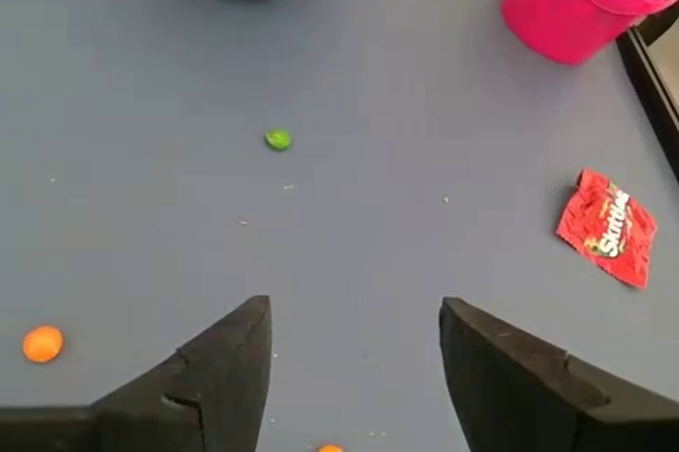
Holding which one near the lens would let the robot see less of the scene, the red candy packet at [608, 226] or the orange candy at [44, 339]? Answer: the red candy packet
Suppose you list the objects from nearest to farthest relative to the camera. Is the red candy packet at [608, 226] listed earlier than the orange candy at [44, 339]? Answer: no
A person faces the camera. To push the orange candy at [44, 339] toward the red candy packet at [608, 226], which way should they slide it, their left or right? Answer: left
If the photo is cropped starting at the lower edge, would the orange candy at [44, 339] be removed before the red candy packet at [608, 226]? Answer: yes
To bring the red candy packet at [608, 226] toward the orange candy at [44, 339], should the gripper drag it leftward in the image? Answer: yes
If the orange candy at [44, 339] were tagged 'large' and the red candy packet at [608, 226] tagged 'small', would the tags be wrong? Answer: yes
